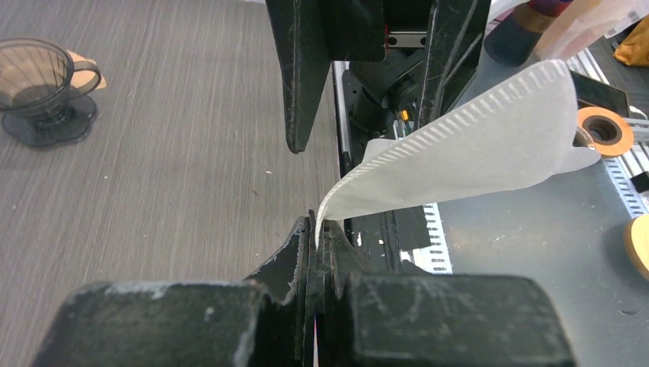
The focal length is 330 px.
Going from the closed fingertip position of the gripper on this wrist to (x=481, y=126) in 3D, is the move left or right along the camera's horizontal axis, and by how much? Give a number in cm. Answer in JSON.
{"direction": "right", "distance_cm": 5.8}

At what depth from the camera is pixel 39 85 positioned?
39.6 cm

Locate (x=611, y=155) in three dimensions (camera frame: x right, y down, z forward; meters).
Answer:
(0.487, -0.049, 0.553)

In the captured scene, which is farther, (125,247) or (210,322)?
(125,247)

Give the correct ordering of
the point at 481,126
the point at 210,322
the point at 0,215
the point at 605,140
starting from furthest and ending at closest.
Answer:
the point at 605,140 → the point at 0,215 → the point at 481,126 → the point at 210,322

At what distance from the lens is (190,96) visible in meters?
0.475

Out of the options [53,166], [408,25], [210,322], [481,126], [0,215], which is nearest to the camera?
[210,322]

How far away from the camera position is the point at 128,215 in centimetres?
37.9

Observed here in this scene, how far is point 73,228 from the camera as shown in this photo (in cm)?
36.1

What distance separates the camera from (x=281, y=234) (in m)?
0.405

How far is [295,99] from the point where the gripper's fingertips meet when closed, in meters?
0.067

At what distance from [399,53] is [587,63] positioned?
0.611 metres

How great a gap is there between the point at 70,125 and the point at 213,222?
8.57 inches

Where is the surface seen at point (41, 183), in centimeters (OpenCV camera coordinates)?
(-32.7, -0.1, 37.8)

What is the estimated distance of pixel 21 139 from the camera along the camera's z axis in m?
0.389

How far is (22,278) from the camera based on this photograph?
0.331 metres

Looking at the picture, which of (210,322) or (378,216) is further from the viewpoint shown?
(378,216)

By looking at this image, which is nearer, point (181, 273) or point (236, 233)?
point (181, 273)

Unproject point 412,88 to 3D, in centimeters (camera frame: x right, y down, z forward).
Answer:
(10.4, -11.3, 38.7)

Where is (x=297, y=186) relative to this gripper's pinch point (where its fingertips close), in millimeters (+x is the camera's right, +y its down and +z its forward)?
(-33, -15, 290)

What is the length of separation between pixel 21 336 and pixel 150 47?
0.405m

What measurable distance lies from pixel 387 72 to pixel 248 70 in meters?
0.242

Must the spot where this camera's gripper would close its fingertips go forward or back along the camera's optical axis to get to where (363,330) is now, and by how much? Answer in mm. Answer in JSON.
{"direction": "back", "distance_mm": 117}

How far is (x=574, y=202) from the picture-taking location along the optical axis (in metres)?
0.519

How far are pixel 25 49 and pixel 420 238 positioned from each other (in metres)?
0.521

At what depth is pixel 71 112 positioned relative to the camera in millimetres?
413

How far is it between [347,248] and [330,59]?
0.152 meters
